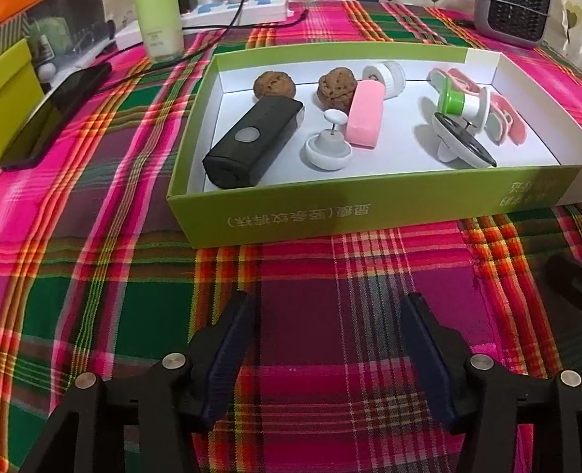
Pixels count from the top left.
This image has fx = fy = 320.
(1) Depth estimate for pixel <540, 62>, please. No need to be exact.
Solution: 11in
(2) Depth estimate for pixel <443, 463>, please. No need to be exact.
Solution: 3in
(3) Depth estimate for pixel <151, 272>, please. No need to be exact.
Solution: 5in
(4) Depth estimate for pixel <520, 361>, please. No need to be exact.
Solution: 4in
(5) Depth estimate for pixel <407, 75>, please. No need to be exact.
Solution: 9in
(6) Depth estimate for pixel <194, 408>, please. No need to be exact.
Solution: 3in
